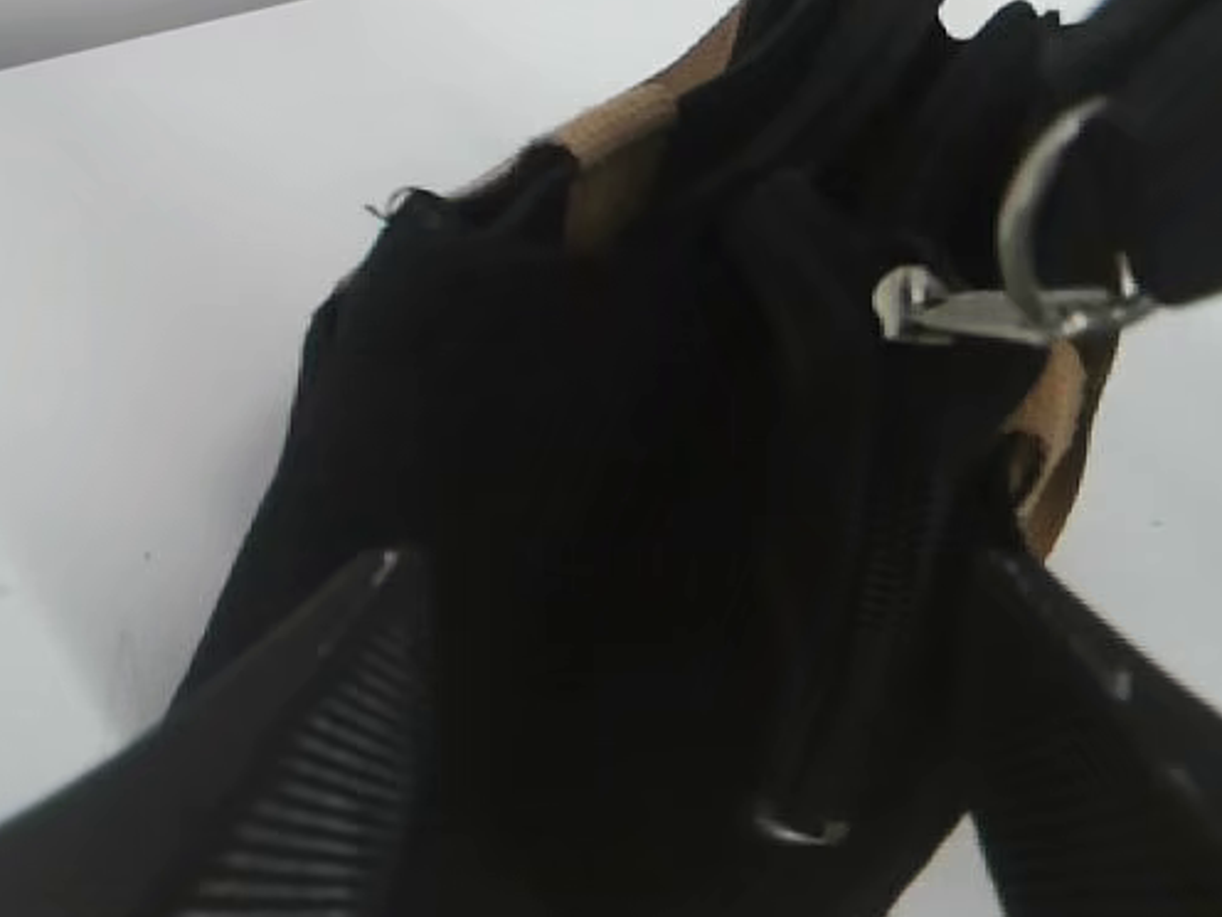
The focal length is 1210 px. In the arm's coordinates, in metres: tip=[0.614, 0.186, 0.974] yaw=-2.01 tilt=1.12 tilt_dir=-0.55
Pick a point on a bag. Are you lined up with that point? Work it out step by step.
Bag: pixel (622, 454)
Spot straight below the gripper: below the image
Gap right in the image ~ -0.001 m
Gap up in the image ~ 0.051 m
Image right, in the arm's axes = (cos(yaw), sin(yaw)) = (cos(-2.01), sin(-2.01)) = (-0.425, -0.905)
Image up, in the arm's axes = (-sin(yaw), cos(yaw)) = (0.905, -0.425)
Move = gap right * image right + gap up * image up = -0.001 * (-0.425, -0.905) + 0.051 * (0.905, -0.425) = (0.047, -0.021) m
New position = tip + move = (0.614, 0.186) + (0.047, -0.021) = (0.661, 0.165) m
Distance to move = sqrt(0.047**2 + (-0.021)**2) = 0.051 m
Lined up (within 0.02 m)? 0.051 >= 0.02, so no
